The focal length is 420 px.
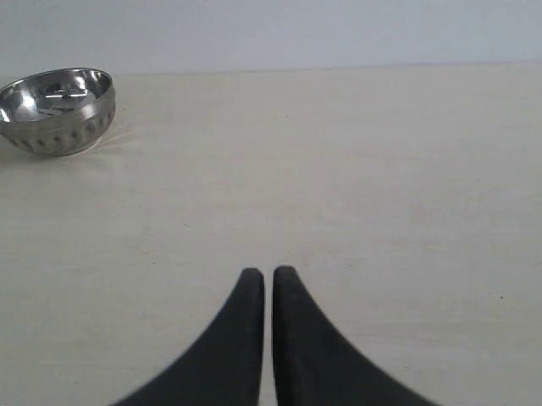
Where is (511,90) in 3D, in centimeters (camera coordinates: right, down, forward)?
(31.8, -12.6, 55.4)

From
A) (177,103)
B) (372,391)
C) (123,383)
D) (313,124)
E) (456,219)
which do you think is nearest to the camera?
(372,391)

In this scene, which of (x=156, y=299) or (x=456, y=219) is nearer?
(x=156, y=299)

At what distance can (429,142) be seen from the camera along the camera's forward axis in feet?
1.53

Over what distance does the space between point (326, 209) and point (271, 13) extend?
348 millimetres

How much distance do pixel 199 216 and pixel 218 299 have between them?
0.322 ft

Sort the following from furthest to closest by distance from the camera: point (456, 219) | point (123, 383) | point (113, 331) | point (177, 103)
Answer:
point (177, 103)
point (456, 219)
point (113, 331)
point (123, 383)

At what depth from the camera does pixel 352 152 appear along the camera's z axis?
1.511 feet

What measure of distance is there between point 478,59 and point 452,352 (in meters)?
0.50

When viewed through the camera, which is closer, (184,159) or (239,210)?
(239,210)

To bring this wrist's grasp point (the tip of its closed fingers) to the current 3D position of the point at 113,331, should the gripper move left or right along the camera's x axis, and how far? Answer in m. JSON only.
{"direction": "left", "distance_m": 0.110}

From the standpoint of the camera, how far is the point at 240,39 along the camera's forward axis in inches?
24.72

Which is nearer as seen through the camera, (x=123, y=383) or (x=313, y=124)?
(x=123, y=383)

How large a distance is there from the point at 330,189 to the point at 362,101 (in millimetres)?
195

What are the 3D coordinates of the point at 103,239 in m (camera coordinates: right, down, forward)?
(-0.147, 0.047, 0.373)

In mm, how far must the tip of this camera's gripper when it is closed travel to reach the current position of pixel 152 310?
217

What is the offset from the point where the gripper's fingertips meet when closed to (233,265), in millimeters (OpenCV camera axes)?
(-29, 32, 220)

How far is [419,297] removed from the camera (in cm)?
30.7

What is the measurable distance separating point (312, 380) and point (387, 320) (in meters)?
0.25

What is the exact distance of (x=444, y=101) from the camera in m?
0.54

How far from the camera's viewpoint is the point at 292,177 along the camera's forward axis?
43.1cm

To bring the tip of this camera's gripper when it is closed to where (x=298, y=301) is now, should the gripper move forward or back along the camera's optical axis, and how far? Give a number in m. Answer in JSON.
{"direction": "back", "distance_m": 0.025}

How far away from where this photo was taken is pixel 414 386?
0.841ft

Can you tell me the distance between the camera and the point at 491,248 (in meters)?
0.34

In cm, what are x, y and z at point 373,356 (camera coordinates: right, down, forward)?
(6.7, 11.1, 27.3)

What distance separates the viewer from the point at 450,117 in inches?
19.95

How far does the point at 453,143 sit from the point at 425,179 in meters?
0.08
